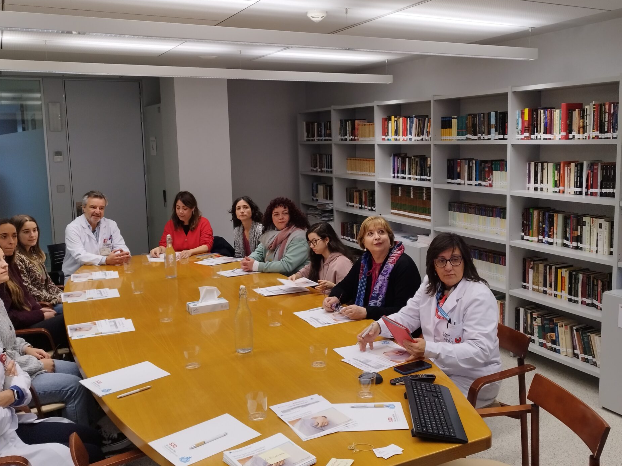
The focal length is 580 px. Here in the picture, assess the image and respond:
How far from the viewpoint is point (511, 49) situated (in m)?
4.11

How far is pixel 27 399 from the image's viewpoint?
2672mm

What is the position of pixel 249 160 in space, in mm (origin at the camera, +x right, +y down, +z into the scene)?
(-856, -1011, 8123)

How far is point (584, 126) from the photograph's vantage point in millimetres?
4171

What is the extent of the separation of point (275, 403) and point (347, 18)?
2933 millimetres

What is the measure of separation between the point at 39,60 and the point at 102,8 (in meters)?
2.76

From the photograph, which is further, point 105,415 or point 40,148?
point 40,148

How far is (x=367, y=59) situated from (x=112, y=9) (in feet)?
9.48

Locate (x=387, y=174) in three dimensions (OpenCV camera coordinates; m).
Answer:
(0.89, -0.67, 6.63)

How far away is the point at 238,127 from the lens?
315 inches

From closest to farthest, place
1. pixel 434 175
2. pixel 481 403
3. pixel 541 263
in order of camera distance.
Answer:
pixel 481 403
pixel 541 263
pixel 434 175

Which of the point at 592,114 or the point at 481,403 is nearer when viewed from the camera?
the point at 481,403

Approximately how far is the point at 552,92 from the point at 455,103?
1123mm

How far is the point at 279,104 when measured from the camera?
8.26 meters

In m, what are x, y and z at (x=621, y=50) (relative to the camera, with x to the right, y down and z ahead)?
(2.32, -1.37, 4.19)

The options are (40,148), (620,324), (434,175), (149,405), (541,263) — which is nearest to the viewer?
(149,405)

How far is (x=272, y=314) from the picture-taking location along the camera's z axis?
3.36m

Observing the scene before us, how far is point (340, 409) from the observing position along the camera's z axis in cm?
218

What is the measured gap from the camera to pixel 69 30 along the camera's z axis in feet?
9.75

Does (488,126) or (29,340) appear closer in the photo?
(29,340)

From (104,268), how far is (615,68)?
442cm

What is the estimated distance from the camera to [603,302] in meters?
3.80

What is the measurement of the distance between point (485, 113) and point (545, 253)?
1.35 m
